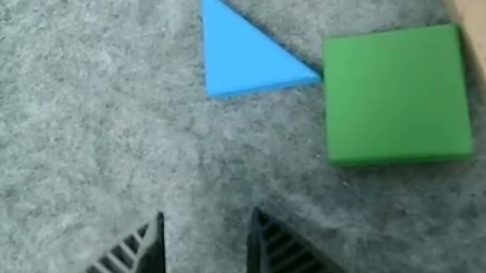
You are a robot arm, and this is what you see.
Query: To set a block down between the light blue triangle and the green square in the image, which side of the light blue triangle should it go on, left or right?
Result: right
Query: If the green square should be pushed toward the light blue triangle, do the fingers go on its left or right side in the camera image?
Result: right
